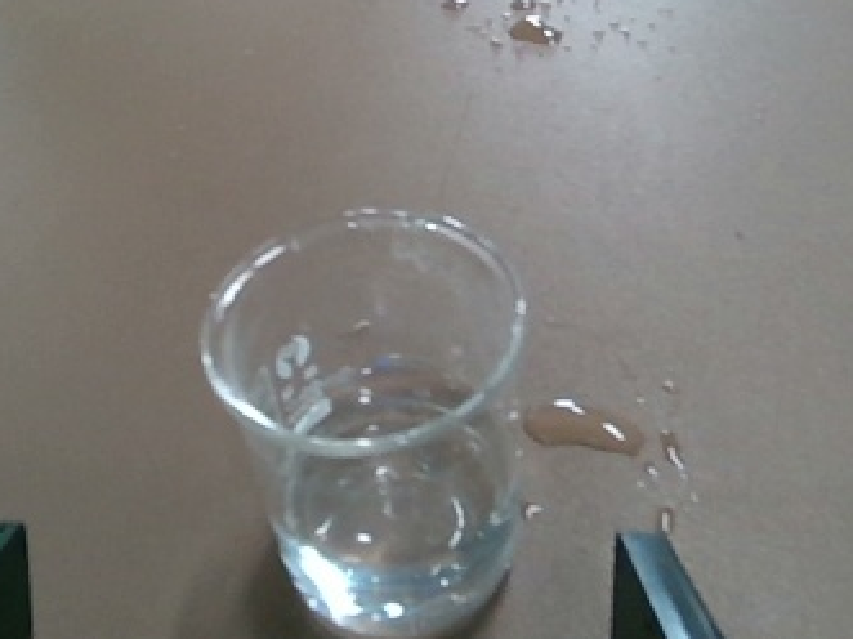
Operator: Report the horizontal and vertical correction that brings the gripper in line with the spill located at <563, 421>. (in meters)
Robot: 0.045 to the right, then 0.007 up
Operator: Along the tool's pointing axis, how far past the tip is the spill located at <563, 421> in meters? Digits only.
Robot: 0.041
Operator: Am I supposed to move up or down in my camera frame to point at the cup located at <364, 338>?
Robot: up
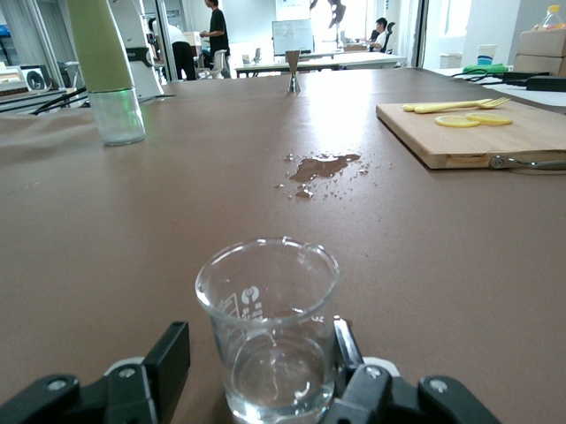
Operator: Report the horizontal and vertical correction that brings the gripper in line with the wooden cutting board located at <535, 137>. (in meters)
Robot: 0.304 to the right, then 0.121 up
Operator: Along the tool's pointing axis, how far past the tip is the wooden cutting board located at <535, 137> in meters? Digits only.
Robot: 0.243
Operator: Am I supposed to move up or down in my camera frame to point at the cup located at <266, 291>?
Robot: up
